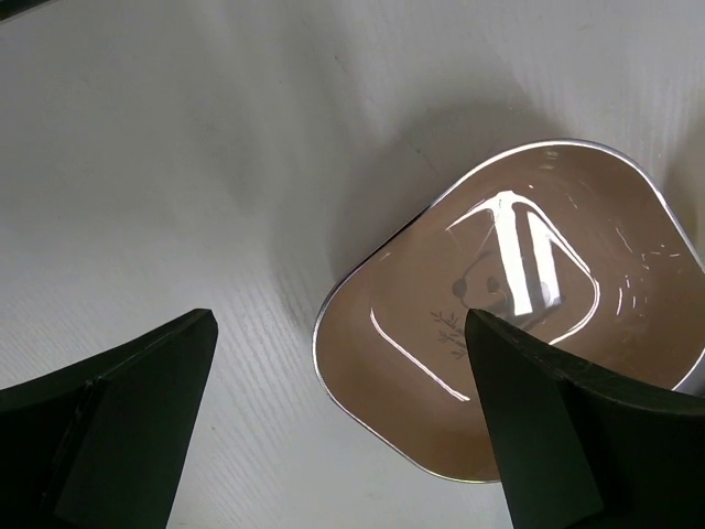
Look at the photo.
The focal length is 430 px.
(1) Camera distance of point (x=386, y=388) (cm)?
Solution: 20.7 cm
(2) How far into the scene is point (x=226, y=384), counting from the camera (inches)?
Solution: 8.5 in
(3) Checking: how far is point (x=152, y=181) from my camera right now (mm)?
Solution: 169 mm
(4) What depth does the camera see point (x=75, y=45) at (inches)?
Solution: 5.8 in
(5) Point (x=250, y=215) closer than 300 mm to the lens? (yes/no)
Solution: Yes
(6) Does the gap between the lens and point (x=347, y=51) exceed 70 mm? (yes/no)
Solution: Yes
